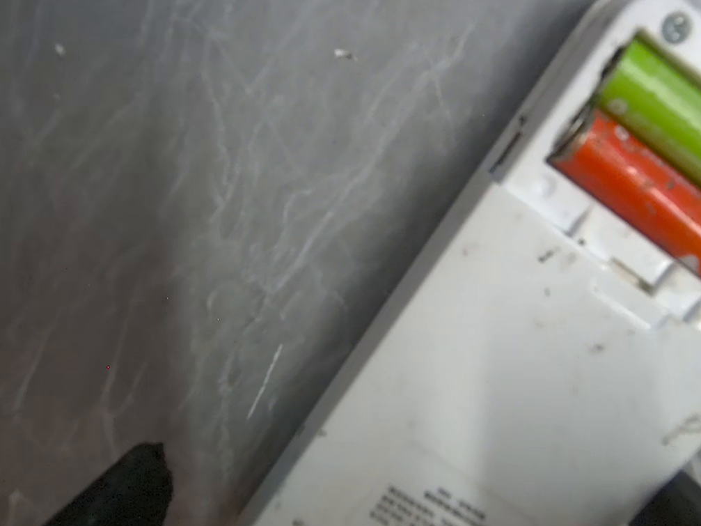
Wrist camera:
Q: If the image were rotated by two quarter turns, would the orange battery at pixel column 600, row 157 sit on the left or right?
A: left
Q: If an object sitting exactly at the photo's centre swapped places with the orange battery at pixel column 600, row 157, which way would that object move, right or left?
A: right
